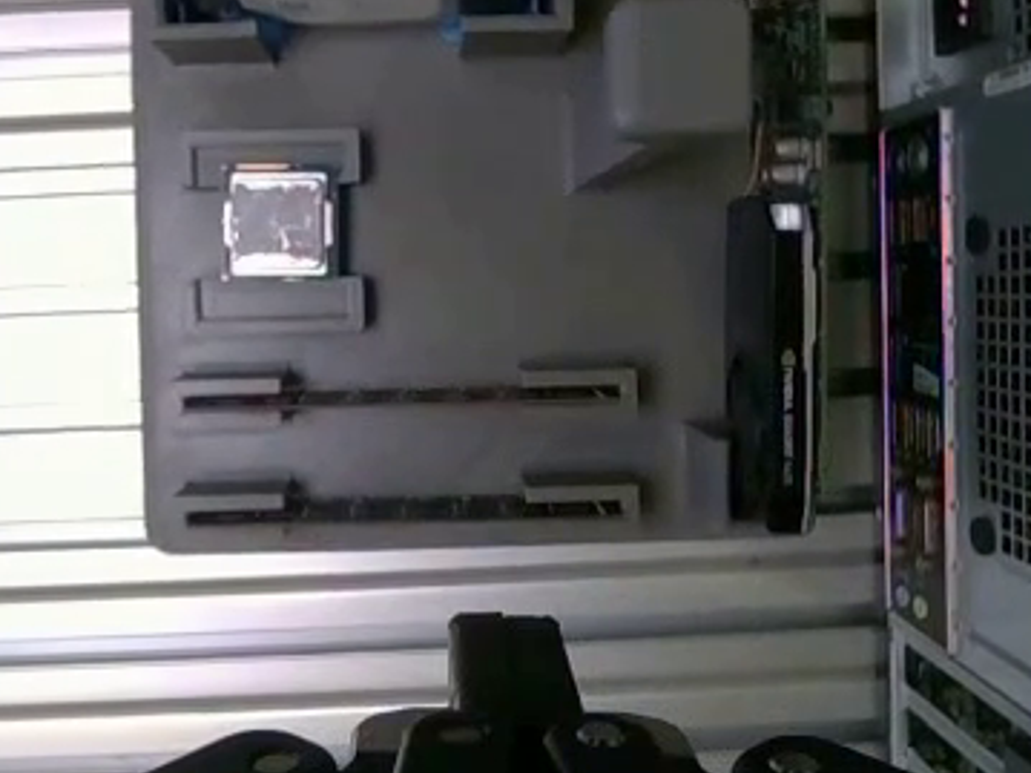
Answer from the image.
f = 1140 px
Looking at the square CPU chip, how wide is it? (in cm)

That'd be about 3.3 cm.

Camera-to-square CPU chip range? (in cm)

Close to 35.8 cm.

